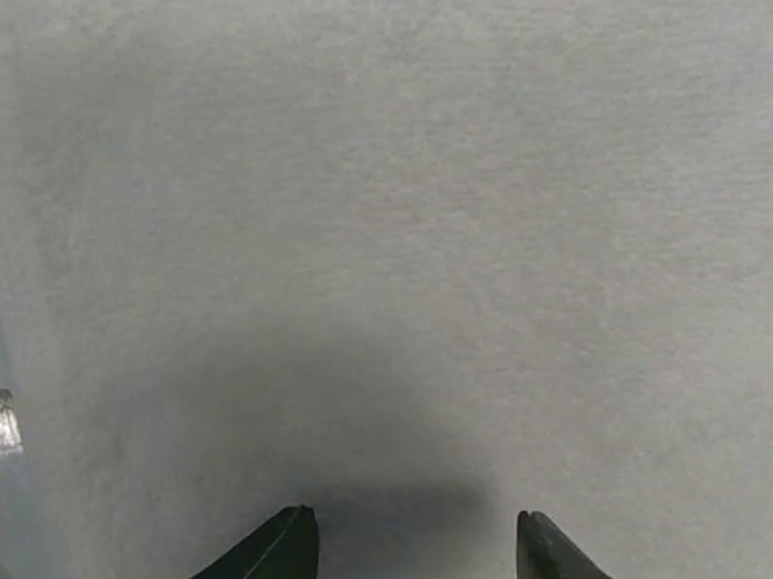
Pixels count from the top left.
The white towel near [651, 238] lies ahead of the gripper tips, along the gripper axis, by 5.4 cm.
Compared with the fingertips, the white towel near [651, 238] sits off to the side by 5.1 cm to the right.
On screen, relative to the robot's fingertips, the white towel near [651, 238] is higher.
